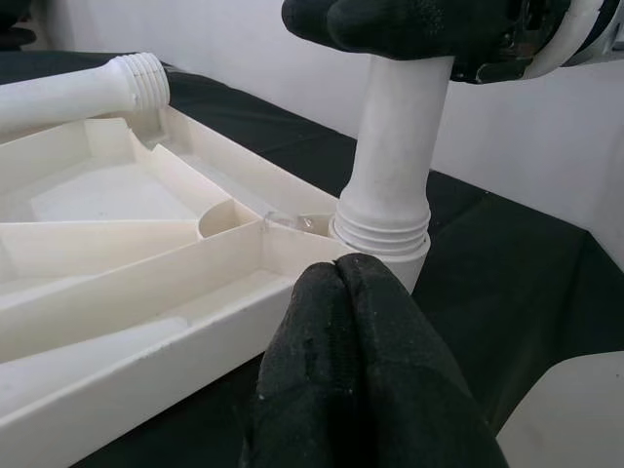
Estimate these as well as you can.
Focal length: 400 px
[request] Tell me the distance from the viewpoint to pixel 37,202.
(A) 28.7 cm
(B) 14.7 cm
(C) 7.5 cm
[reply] (A)
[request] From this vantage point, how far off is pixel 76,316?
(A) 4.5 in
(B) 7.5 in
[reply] (B)
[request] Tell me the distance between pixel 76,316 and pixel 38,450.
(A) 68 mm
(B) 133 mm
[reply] (A)
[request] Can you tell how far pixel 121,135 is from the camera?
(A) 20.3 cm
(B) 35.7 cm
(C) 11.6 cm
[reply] (B)
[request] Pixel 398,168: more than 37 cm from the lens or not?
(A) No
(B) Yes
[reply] (A)
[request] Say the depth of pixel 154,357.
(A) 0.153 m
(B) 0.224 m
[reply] (A)
